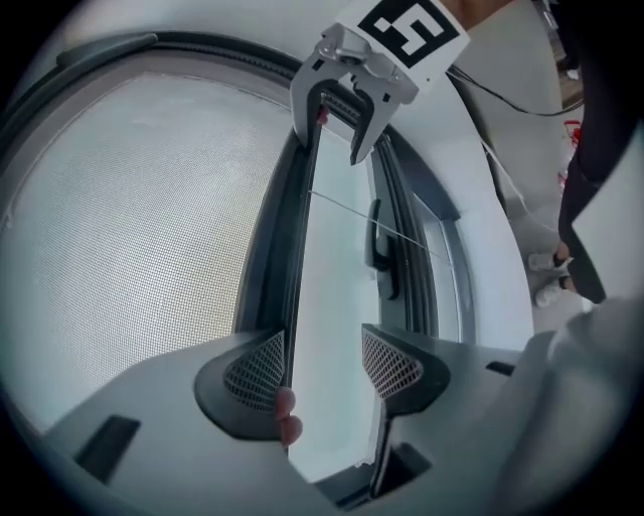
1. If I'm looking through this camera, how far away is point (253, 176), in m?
about 0.205 m
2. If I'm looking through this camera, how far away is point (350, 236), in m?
about 0.279 m
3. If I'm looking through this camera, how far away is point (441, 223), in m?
about 0.764 m
